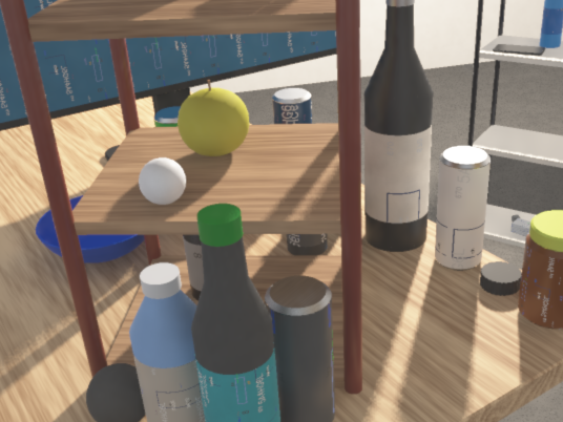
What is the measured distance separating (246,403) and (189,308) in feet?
0.28

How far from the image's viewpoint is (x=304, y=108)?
0.97 m

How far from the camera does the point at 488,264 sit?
31.38 inches

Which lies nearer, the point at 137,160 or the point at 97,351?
the point at 97,351

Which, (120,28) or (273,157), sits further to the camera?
(273,157)

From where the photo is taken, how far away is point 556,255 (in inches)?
26.60

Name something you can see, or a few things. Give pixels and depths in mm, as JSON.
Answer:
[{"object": "bottle", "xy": [397, 134], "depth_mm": 790}, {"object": "jar", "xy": [557, 269], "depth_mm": 680}, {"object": "ball", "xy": [116, 397], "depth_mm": 601}]

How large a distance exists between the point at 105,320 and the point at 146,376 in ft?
0.75

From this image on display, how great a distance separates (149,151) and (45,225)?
254 mm

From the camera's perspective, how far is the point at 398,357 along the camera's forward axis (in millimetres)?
695

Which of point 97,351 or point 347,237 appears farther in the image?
point 97,351

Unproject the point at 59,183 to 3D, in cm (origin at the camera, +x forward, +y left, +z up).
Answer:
(57.9, 17.9, 2.2)

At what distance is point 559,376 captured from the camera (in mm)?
684

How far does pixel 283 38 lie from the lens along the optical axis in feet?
3.79

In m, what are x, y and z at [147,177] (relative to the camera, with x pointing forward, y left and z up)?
(0.598, 0.111, 0.027)

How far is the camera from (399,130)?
0.79 m

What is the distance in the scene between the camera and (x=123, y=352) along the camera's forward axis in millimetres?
707

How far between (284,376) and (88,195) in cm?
23.7
